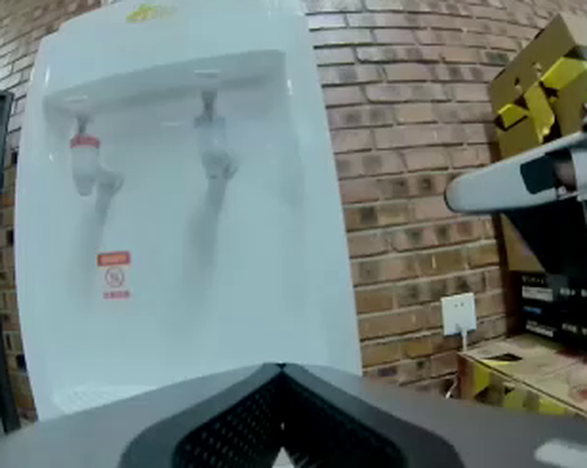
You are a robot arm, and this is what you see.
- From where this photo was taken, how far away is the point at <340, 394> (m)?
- 0.084 m
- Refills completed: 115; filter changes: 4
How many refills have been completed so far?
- 115 refills
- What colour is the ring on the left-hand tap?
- Red
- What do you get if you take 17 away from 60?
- 43
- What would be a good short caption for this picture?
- Water dispenser by a brick wall
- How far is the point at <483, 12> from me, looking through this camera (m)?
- 0.688 m
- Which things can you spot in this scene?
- Water dispenser, brick wall, wall socket, cardboard boxes, gripper
